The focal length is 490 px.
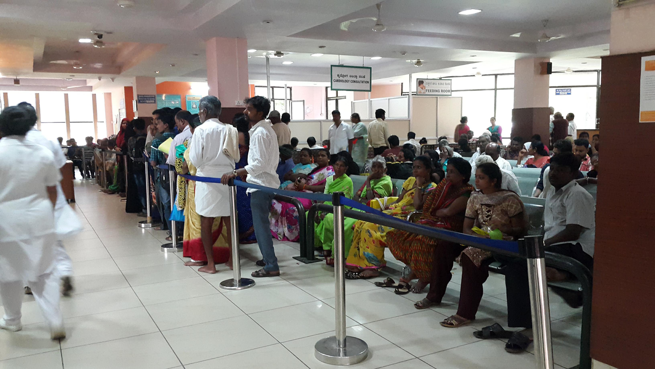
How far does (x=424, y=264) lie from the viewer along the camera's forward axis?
3.50 m

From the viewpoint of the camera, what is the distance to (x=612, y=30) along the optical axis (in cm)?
204

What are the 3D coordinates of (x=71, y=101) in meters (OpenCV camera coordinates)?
(-10.66, -3.46, 20.39)

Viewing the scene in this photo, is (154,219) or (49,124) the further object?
(49,124)

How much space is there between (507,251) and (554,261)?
48 centimetres

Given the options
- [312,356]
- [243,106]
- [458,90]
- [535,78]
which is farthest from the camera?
[458,90]

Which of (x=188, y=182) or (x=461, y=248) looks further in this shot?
(x=188, y=182)

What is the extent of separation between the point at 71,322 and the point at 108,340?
477 mm

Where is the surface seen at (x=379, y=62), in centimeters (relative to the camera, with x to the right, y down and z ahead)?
(158, -367, 1477)

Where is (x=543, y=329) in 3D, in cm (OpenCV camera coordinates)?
(79, 53, 178)

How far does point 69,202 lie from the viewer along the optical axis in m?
8.84

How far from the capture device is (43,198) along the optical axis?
2.84 m

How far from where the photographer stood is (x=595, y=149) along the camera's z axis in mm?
6738

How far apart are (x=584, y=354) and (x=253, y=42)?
25.7ft

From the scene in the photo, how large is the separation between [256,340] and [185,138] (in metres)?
2.55

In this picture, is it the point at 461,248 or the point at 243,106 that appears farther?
the point at 243,106

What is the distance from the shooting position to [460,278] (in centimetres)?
417

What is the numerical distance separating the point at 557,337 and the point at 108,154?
9783 mm

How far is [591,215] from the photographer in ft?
10.2

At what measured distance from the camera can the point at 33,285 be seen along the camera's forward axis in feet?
9.48

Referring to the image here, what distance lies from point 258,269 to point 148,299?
1084mm

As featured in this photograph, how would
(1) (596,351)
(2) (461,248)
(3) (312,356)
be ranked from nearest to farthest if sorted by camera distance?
(1) (596,351) → (3) (312,356) → (2) (461,248)

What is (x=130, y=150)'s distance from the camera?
732 centimetres
